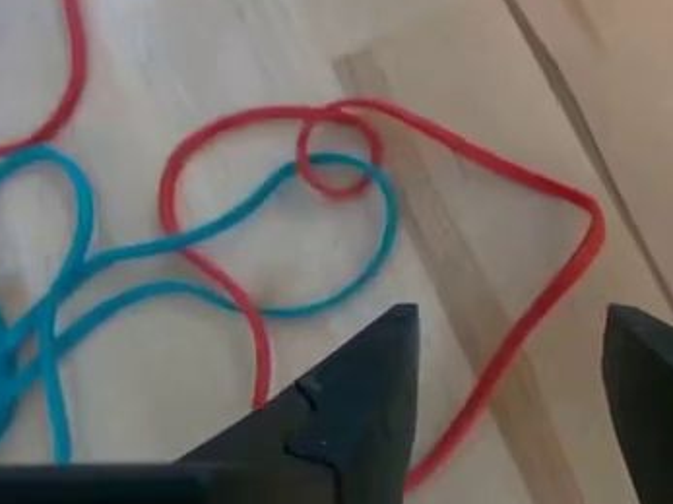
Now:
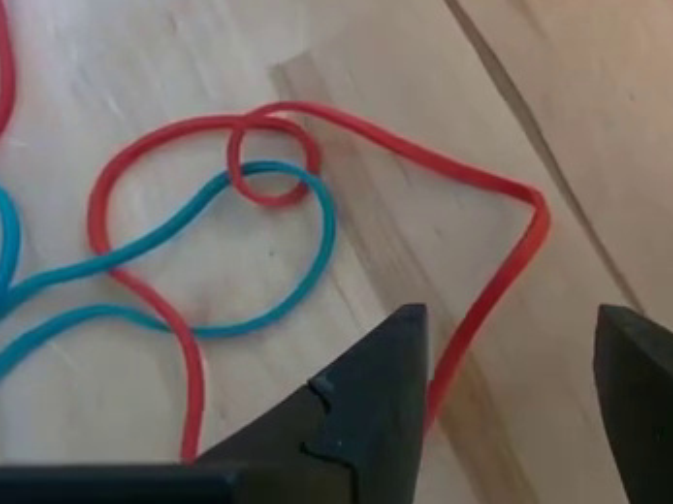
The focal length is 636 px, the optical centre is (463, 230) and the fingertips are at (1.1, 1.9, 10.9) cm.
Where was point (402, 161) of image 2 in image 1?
[462, 160]
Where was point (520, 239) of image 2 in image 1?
[579, 246]
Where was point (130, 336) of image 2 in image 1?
[200, 312]
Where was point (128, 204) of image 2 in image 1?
[196, 186]
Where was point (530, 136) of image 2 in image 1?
[584, 144]
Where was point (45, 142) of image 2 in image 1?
[116, 122]
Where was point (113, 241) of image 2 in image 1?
[182, 221]
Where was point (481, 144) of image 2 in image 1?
[539, 148]
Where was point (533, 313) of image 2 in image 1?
[582, 314]
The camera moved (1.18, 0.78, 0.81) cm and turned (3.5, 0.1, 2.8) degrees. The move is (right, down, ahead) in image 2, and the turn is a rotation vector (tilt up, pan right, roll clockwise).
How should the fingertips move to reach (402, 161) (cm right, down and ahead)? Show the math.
Same point in image 1: (462, 160)
Lens distortion: small
Corrected for the turn = (462, 160) rotated by (-3.5, -0.1, -2.8) degrees = (458, 199)
Shift in x = 458 - 402 = 56 px
Pixels from centre = 458 - 463 = -5 px
Depth = (focal length * move right - pixels from centre * move ahead) / shift = (636 * 1.18 - (-5) * 0.81) / 56 = (750.48 - (-4.05)) / 56 = 754.53 / 56 = 13.5 cm
Right of the camera = (x - centre x) * depth / focal length = (402 - 463) * 13.5 / 636 = -1.3 cm
Down from the camera = (y - centre y) * depth / focal length = (161 - 230) * 13.5 / 636 = -1.5 cm
Offset = (right, down, depth) - fingertips = (-1.3, -1.5, 13.5) - (1.1, 1.9, 10.9) = (-2.4, -3.4, 2.6) cm
Is that point where the fingertips would close? no
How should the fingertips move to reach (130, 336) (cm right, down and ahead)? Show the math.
Same point in image 1: (200, 312)
Lens distortion: small
Corrected for the turn = (200, 312) rotated by (-3.5, -0.1, -2.8) degrees = (201, 365)
Shift in x = 201 - 130 = 71 px
Pixels from centre = 201 - 463 = -262 px
Depth = (focal length * move right - pixels from centre * move ahead) / shift = (636 * 1.18 - (-262) * 0.81) / 71 = (750.48 - (-212.22)) / 71 = 962.7 / 71 = 13.6 cm
Right of the camera = (x - centre x) * depth / focal length = (130 - 463) * 13.6 / 636 = -7.1 cm
Down from the camera = (y - centre y) * depth / focal length = (336 - 230) * 13.6 / 636 = 2.3 cm
Offset = (right, down, depth) - fingertips = (-7.1, 2.3, 13.6) - (1.1, 1.9, 10.9) = (-8.2, 0.4, 2.7) cm
Is that point where the fingertips would close? no
